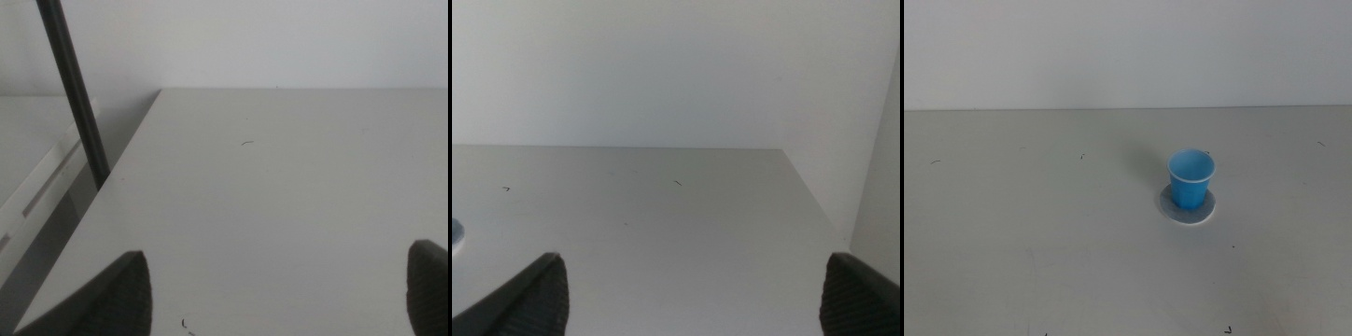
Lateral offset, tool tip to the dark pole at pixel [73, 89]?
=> left 8 inches
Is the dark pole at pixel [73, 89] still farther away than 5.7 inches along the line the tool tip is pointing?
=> yes
